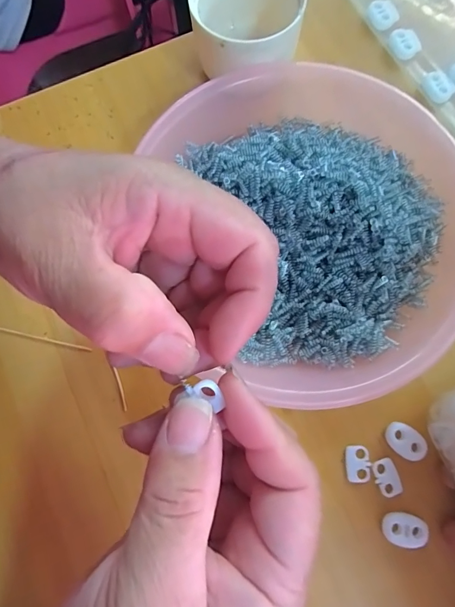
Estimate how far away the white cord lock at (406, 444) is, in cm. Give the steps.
Edges: (387, 427), (425, 456)
Actual size ≈ 2.6 cm
Apparent size = √((425 − 387)² + (456 − 427)²) = 48 px
Focal length ≈ 400 px
Distance = focal length × actual size ÷ apparent size = 400 × 2.6 ÷ 48 = 21.7 cm
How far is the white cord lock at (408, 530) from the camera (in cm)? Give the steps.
Edges: (381, 530), (428, 530)
Actual size ≈ 2.4 cm
Apparent size = 428 − 381 = 47 px
Distance = focal length × actual size ÷ apparent size = 400 × 2.4 ÷ 47 = 20.4 cm
